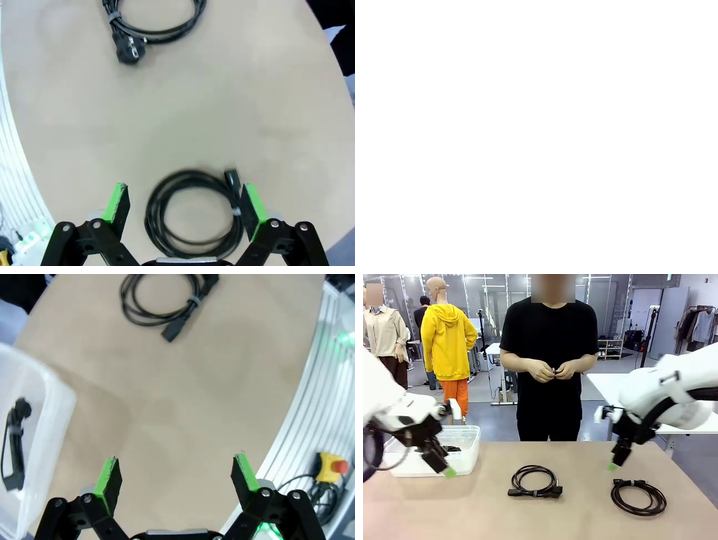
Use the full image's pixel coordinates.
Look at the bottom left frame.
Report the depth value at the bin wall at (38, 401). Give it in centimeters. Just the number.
33.0
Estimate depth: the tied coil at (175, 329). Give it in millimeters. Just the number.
328
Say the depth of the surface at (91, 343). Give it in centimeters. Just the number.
34.3
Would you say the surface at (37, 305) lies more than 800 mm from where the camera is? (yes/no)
No
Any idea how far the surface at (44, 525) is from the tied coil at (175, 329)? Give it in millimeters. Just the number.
329
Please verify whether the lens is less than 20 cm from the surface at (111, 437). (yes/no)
No
